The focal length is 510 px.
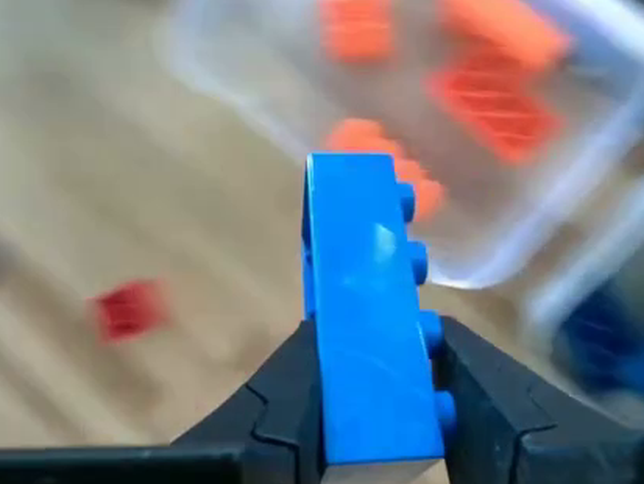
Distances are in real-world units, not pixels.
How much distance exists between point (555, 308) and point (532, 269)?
29 millimetres

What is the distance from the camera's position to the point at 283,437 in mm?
61

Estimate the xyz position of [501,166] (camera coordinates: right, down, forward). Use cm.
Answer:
(10.7, -4.5, 30.1)

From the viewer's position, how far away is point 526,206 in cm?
29.9

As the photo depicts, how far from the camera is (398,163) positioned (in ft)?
0.906

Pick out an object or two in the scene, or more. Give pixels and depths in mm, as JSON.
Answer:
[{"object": "small blue studded plastic brick", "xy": [365, 316], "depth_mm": 91}]

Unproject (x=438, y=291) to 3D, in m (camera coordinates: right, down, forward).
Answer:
(0.073, 0.031, 0.313)

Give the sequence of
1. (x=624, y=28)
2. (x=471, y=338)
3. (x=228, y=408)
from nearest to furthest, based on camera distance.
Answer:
1. (x=228, y=408)
2. (x=471, y=338)
3. (x=624, y=28)

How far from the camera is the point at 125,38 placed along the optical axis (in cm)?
34.5

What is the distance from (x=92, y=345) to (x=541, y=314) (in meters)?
0.304

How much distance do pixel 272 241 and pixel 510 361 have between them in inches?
10.20

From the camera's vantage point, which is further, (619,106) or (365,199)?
(619,106)

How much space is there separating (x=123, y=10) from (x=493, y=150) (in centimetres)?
26.0

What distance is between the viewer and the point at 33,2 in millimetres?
357

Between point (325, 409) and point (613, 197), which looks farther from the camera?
point (613, 197)

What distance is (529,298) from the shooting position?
302 millimetres

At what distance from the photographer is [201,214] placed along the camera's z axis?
341mm

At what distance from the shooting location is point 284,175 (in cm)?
32.8
